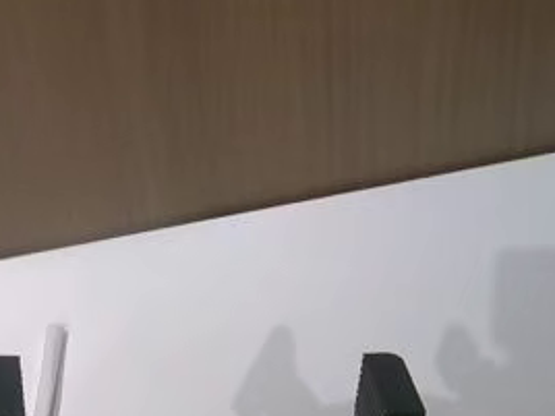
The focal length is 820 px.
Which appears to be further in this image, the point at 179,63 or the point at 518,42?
the point at 518,42

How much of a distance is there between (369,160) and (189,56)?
12.8 centimetres

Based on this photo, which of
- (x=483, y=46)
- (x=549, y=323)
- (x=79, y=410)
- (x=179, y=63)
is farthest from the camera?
(x=483, y=46)

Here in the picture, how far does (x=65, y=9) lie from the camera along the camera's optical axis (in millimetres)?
386

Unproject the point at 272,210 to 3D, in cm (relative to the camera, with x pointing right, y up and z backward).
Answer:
(-0.4, -0.1, -47.4)

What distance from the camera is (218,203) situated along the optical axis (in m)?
0.471

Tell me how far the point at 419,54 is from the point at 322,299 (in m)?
0.146

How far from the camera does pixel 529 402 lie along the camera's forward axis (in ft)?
1.149

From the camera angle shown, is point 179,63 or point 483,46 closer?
point 179,63

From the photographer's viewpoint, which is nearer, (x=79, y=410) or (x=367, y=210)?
(x=79, y=410)

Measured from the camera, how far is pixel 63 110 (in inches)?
16.29

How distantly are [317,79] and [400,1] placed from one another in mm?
58

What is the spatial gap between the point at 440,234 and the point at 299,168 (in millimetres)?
86

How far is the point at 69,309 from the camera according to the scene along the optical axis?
408mm

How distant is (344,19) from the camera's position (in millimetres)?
432

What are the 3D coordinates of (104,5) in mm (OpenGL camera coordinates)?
(-84, 99, -391)

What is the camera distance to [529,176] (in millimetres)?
491

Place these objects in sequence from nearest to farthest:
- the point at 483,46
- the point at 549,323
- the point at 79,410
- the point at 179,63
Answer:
the point at 79,410, the point at 549,323, the point at 179,63, the point at 483,46

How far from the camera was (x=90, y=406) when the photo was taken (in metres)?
0.355

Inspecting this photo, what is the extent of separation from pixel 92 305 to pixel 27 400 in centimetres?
6.8

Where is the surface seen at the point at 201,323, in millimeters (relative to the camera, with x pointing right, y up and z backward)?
(-37, -57, -396)

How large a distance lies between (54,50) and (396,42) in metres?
0.181

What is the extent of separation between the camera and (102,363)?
37.7 centimetres
